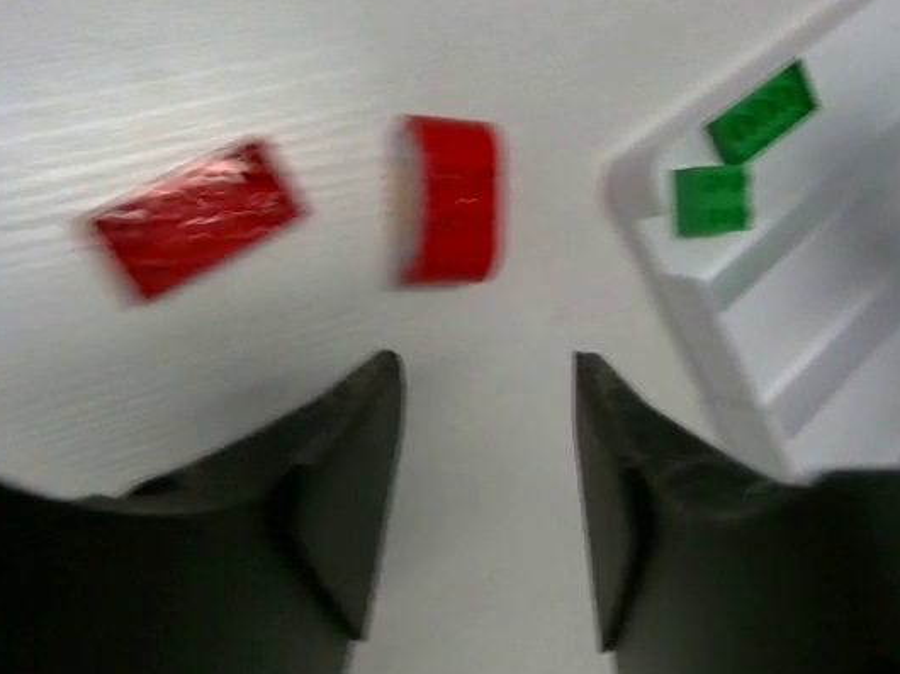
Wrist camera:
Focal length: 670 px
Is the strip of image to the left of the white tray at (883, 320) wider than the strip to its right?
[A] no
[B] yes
[B]
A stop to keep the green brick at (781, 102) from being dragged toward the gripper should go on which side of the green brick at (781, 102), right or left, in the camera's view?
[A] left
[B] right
[A]
